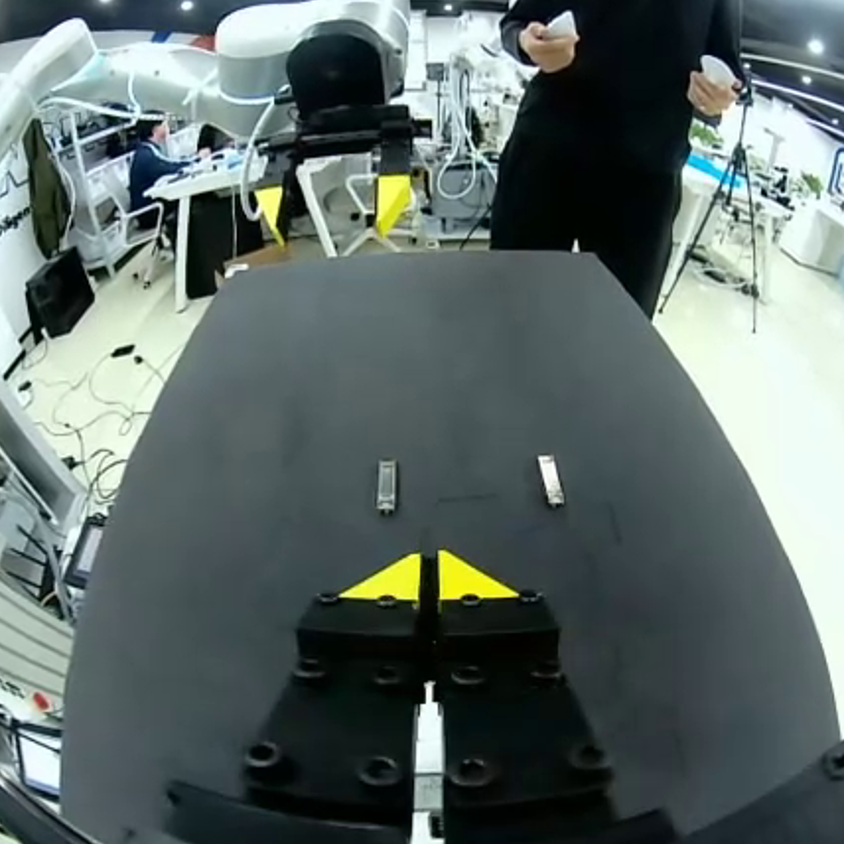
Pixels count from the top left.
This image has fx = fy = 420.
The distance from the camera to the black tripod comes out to 154 cm.
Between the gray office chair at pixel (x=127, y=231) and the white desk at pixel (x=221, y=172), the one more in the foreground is the white desk.
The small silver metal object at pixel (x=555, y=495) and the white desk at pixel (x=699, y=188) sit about 239 cm from each other.
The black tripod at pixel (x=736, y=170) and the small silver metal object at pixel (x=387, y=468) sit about 239 cm from each other.
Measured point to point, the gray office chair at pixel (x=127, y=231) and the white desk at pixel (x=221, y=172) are 121 cm apart.
